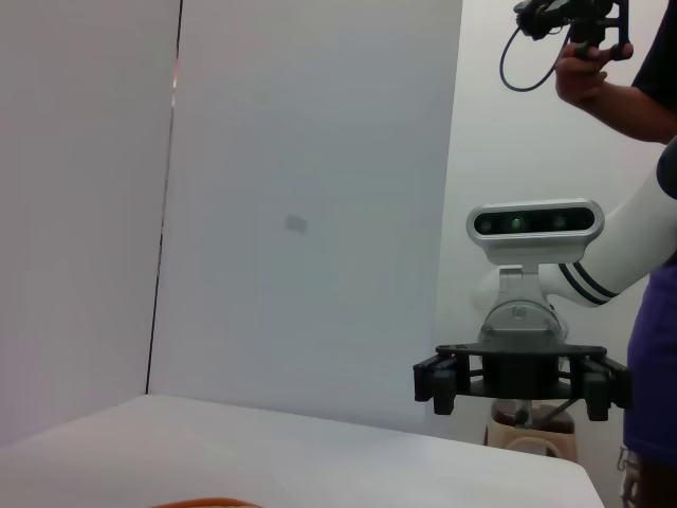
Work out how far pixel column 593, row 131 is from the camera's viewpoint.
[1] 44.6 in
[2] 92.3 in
[2]
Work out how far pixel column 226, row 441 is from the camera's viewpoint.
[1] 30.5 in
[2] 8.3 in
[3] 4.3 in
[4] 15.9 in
[1]
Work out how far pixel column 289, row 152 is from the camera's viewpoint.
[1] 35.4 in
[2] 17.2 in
[1]
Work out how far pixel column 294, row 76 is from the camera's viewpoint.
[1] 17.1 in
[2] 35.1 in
[2]
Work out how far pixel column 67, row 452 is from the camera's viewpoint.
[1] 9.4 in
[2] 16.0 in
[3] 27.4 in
[3]
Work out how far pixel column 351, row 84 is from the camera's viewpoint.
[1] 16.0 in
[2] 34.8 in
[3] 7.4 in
[2]
